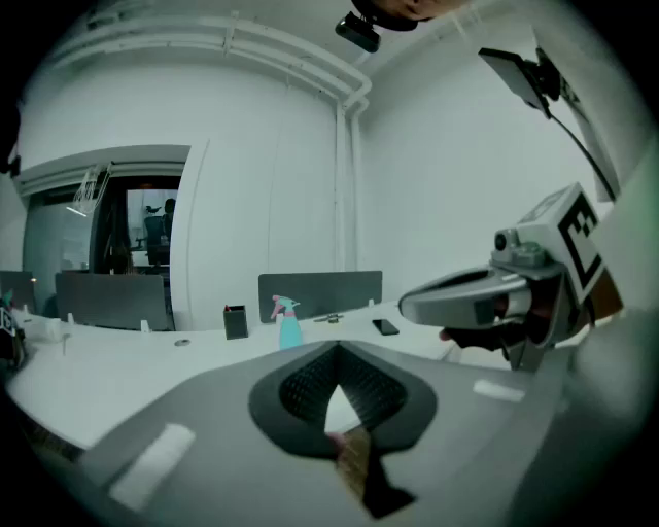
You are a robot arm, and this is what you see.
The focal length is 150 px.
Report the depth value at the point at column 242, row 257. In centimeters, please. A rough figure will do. 82
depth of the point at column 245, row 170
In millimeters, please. 809
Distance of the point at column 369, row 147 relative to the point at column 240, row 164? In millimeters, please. 1077
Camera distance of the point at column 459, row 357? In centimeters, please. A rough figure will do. 46
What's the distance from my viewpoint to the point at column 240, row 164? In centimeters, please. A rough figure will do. 79
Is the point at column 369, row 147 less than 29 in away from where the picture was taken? No.
